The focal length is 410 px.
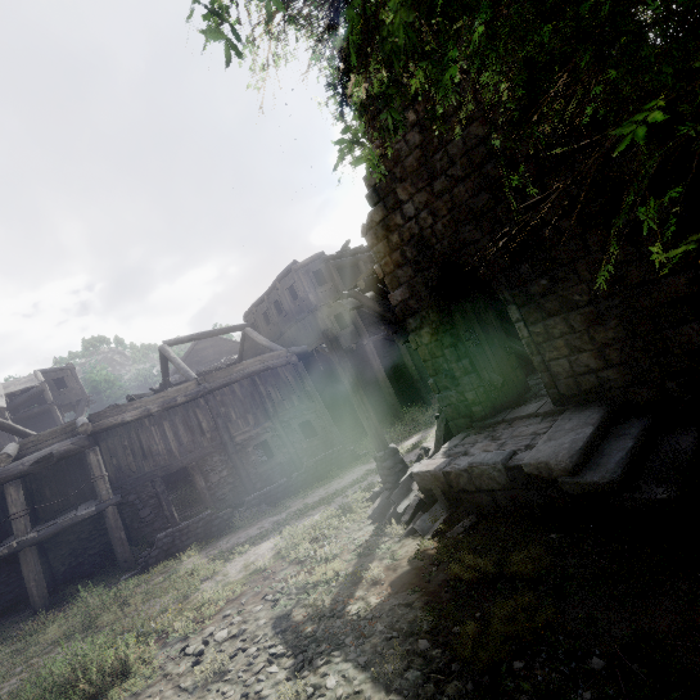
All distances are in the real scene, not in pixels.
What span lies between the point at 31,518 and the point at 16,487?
2335 mm

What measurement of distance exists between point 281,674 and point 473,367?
7268mm

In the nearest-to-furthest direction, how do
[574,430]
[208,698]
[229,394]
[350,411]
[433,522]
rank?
1. [208,698]
2. [574,430]
3. [433,522]
4. [229,394]
5. [350,411]

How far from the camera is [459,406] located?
1055 cm

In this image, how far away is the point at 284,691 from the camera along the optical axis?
5.06 metres

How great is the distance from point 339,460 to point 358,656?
38.6ft

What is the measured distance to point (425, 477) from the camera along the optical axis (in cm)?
878

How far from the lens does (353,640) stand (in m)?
5.60

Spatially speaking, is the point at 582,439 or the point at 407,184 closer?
the point at 582,439

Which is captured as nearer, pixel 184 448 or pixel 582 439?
pixel 582 439

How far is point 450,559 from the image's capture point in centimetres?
668

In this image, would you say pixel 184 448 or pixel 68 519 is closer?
pixel 68 519

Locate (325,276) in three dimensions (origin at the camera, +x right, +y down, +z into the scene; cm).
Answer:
(-145, -431, 2397)

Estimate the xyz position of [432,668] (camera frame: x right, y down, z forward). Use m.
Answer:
(0.91, 3.53, 4.68)

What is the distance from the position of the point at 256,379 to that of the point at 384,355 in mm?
10226

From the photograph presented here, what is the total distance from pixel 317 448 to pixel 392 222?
12.9 m

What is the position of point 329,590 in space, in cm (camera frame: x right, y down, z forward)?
(-36, 415, 719)

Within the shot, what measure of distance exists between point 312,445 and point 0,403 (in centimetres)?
2030

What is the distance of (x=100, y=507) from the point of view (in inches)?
523

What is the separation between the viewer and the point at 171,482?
81.4ft

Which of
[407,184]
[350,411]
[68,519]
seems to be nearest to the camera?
[407,184]

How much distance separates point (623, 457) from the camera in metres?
6.44

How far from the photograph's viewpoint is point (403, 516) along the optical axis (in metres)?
8.66
